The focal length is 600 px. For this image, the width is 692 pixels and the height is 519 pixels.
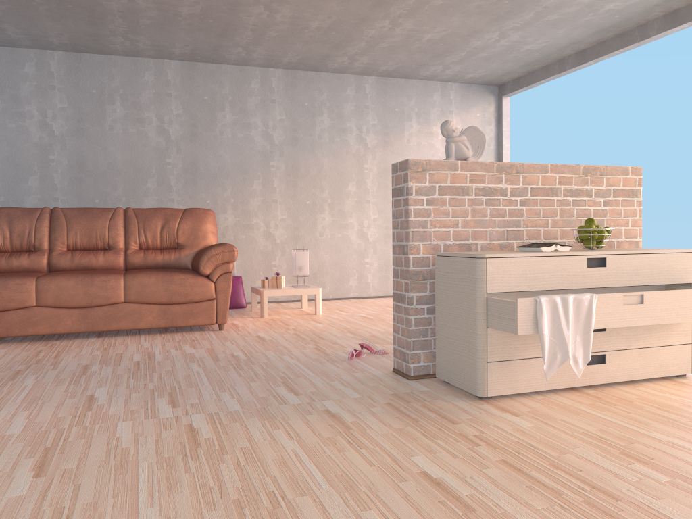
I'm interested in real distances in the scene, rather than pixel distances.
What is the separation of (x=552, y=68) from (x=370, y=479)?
562cm

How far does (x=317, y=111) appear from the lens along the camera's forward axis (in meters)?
6.46

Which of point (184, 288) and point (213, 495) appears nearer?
point (213, 495)

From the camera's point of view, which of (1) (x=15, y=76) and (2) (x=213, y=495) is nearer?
(2) (x=213, y=495)

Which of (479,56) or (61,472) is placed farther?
(479,56)

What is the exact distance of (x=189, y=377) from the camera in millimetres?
2994

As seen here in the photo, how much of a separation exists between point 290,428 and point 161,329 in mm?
2721

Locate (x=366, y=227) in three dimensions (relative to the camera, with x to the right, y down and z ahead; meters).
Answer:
(0.23, -0.36, 6.69)

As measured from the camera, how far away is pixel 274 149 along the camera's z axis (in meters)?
6.32

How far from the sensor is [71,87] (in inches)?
223

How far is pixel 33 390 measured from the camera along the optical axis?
2764 mm

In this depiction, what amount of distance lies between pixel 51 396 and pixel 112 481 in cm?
115

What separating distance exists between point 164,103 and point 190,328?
8.27 feet

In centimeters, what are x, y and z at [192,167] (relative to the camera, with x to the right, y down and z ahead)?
(-155, -93, 606)

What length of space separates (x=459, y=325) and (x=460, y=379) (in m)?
0.24

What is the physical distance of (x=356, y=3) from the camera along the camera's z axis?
15.0ft

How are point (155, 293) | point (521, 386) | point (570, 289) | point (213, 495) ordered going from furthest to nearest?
1. point (155, 293)
2. point (570, 289)
3. point (521, 386)
4. point (213, 495)

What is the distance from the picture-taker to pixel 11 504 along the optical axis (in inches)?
62.0

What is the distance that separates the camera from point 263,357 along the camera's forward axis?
3479 millimetres

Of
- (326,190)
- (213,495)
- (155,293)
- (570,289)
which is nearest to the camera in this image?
(213,495)

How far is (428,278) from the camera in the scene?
289cm

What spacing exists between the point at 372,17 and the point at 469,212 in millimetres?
2609

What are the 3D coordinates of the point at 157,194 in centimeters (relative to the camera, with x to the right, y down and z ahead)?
(-188, -64, 595)
